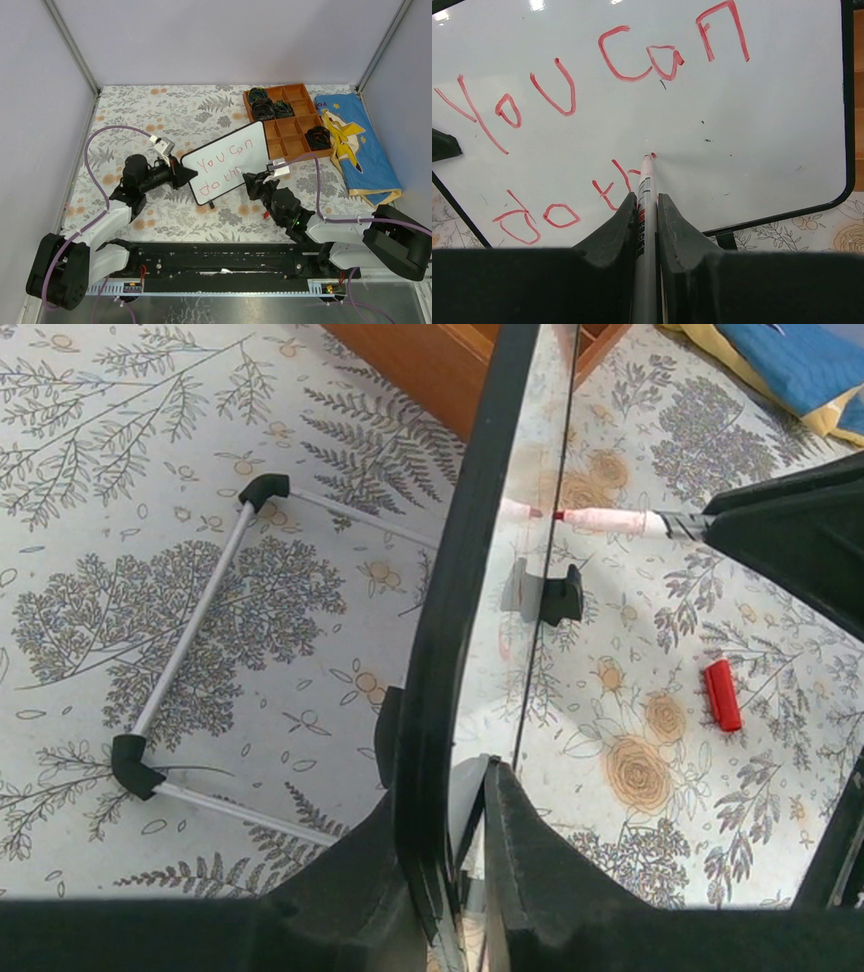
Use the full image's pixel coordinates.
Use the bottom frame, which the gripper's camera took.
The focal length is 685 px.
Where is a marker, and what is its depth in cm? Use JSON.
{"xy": [602, 520], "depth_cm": 24.7}
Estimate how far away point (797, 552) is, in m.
0.23
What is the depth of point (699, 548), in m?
0.44
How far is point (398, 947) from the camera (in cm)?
7.7
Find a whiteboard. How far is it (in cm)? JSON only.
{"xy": [475, 539], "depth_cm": 8.3}
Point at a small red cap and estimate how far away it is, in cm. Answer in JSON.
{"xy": [723, 695], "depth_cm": 38.4}
